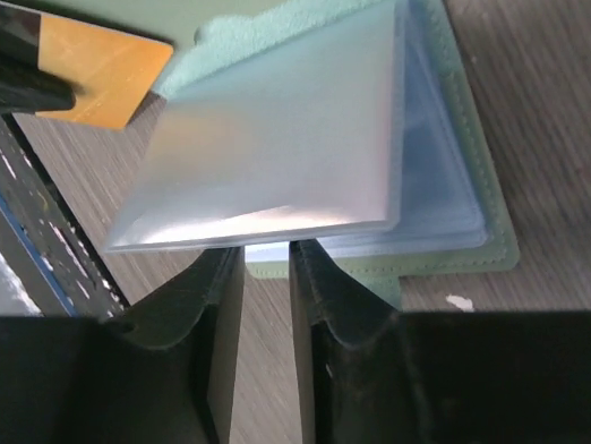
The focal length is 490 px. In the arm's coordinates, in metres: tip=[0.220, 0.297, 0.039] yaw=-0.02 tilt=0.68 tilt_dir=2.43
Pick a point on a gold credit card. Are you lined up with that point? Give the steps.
Gold credit card: pixel (76, 65)
Going straight down, the gripper lands at: (309, 198)
Error right in the image ≈ -0.067 m
Error up in the image ≈ 0.046 m
Image right, in the arm's axes = (cos(yaw), sin(yaw)) = (cos(-0.02), sin(-0.02)) = (1.000, -0.020)
Image up, in the arm's axes = (-sin(yaw), cos(yaw)) = (0.020, 1.000)
Move = error right · image right + error up · image up = -0.067 · (1.000, -0.020) + 0.046 · (0.020, 1.000) = (-0.066, 0.047) m
New position = tip + move = (0.220, 0.297) + (-0.066, 0.047) = (0.154, 0.344) m
Distance to move = √((-0.066)² + 0.047²) = 0.081 m
Lined up (within 0.02 m)? 0.081 ≥ 0.02, so no
